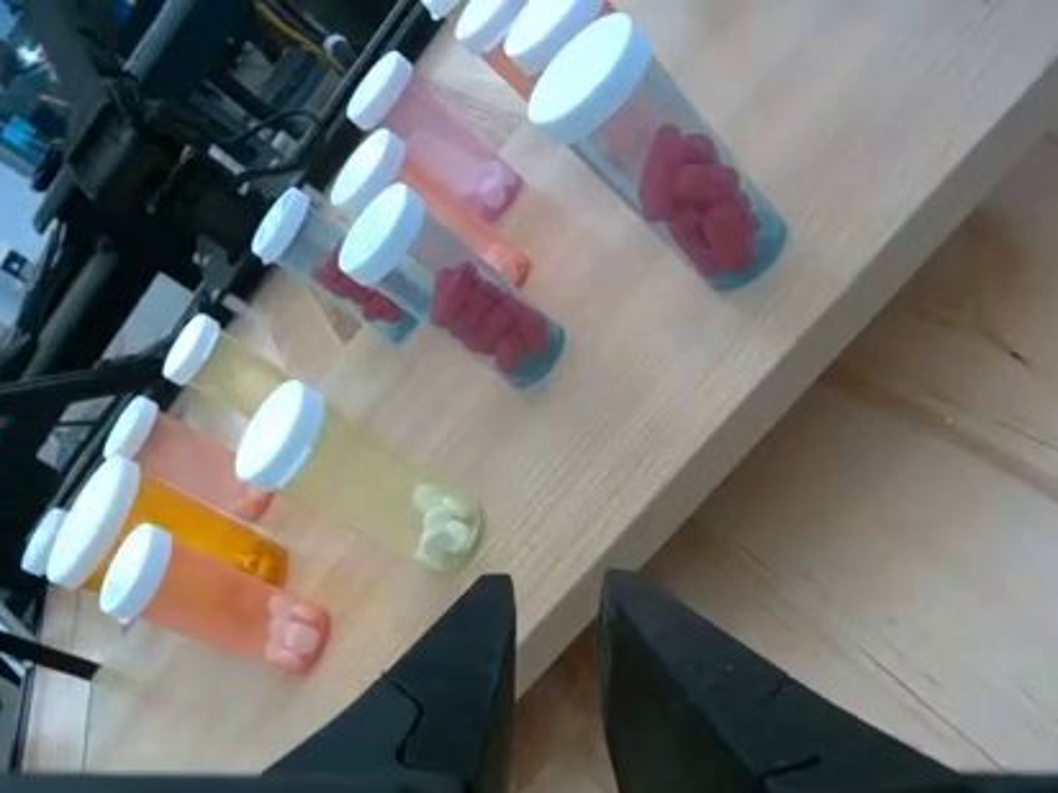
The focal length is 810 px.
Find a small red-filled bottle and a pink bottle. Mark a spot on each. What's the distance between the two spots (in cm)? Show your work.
Small red-filled bottle: at (173, 588), depth ≈ 23.3 cm
Pink bottle: at (396, 103), depth ≈ 27.0 cm
Gap across the image ≈ 16.8 cm
Depth gap = 27.0 - 23.3 = 3.7 cm
Total distance = √(gap across the image² + depth gap²) = √(16.8² + 3.7²) = 17.2 cm
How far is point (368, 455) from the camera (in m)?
0.208
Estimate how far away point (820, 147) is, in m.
0.199
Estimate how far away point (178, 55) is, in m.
0.979
